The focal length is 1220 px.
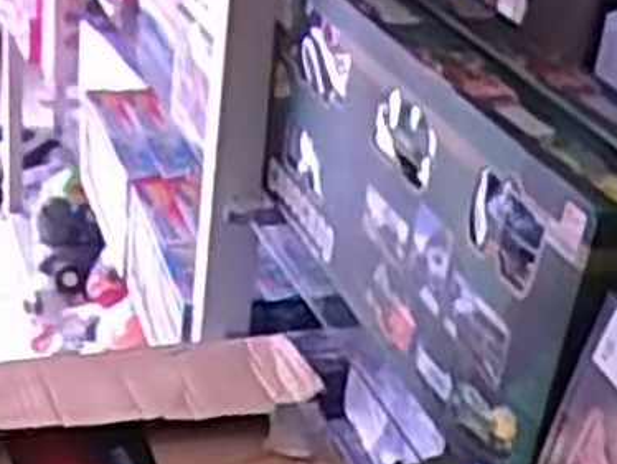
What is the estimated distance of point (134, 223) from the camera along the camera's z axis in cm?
159.4

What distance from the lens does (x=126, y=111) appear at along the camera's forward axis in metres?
1.671

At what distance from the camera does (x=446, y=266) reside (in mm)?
913

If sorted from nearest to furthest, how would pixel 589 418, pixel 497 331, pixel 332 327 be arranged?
pixel 589 418, pixel 497 331, pixel 332 327

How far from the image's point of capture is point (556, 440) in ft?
2.573

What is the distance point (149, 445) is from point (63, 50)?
4.758 feet

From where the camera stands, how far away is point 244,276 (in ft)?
4.429

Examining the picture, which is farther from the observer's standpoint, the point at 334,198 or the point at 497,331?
the point at 334,198

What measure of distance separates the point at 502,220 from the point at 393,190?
0.158m

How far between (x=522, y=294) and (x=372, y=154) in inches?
8.95

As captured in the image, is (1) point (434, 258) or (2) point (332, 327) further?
(2) point (332, 327)

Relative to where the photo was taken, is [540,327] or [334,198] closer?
[540,327]

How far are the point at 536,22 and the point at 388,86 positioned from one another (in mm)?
334

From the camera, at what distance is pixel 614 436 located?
29.01 inches

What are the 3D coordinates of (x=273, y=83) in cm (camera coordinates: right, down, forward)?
(-3.4, -14.2, 118.4)

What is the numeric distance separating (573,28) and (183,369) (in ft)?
1.865

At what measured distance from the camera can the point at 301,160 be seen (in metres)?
1.161

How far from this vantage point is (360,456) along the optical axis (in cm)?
121.3

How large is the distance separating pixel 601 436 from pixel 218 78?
64.8 centimetres

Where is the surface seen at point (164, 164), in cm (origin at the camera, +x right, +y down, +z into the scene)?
(-19.7, -9.2, 166.5)

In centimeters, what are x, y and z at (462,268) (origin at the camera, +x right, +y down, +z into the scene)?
(11.2, 2.7, 89.0)

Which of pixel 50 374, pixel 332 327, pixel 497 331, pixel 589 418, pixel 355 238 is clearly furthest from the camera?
pixel 332 327

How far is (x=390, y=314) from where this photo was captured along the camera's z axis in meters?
1.002
